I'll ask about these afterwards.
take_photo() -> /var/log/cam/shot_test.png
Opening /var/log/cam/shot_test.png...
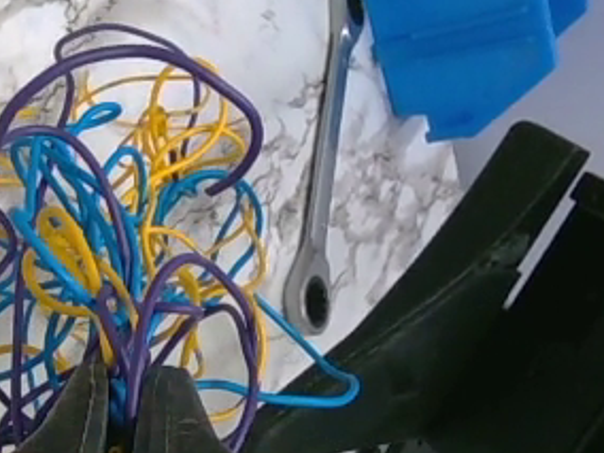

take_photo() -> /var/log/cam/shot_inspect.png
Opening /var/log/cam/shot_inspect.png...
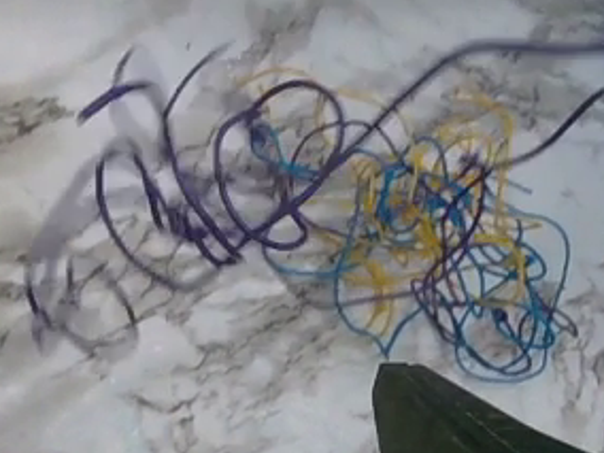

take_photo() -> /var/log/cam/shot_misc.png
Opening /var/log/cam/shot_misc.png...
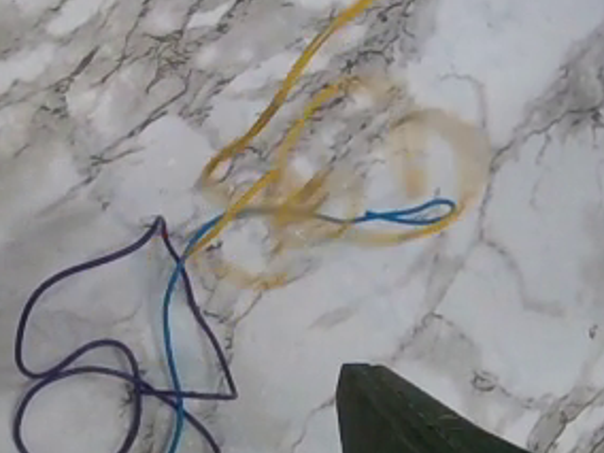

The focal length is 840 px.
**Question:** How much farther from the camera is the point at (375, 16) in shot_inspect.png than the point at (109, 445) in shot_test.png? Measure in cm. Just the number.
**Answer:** 41.0

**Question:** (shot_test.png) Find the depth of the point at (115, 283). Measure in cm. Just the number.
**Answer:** 14.5

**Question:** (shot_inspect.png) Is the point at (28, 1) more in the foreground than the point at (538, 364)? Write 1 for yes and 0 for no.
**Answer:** 1

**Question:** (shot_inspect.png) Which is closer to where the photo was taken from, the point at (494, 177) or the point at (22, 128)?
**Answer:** point at (22, 128)

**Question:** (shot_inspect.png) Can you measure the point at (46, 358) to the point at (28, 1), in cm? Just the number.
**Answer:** 17.2

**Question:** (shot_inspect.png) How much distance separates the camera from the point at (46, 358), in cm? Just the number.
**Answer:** 32.3

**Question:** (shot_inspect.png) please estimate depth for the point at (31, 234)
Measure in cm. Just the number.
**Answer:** 34.0

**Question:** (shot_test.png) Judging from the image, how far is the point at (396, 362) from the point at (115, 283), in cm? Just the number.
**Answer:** 10.5

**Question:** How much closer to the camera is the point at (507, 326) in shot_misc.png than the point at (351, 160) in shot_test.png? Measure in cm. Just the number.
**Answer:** 18.4

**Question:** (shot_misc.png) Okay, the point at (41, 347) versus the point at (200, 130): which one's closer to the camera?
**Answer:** point at (41, 347)

